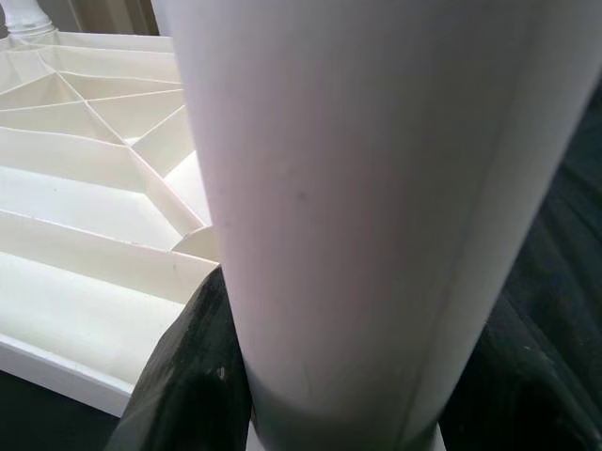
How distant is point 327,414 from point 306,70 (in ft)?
0.163

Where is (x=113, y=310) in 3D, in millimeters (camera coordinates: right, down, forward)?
(-80, 38, 160)

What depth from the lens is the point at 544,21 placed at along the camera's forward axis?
40 mm

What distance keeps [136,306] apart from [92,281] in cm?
2.7

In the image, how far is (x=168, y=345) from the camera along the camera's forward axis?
0.201 ft

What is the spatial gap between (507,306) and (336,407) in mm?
34

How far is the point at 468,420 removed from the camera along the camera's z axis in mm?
60

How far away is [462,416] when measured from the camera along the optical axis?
6.1cm

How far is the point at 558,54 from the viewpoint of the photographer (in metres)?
0.042

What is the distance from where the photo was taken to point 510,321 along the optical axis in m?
0.061

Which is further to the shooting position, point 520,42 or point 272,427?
point 272,427

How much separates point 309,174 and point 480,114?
0.021 metres

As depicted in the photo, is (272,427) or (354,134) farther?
(272,427)

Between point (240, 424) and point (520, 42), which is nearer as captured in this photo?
point (520, 42)

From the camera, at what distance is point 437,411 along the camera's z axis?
0.204 feet

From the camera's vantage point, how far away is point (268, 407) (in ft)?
0.209

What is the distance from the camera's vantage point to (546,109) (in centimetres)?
4.5

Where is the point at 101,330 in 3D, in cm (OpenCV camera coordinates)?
(-8.2, 4.5, 15.4)

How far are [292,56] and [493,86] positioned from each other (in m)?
0.023

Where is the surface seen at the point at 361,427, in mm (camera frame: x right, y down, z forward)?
(9, 32, 59)
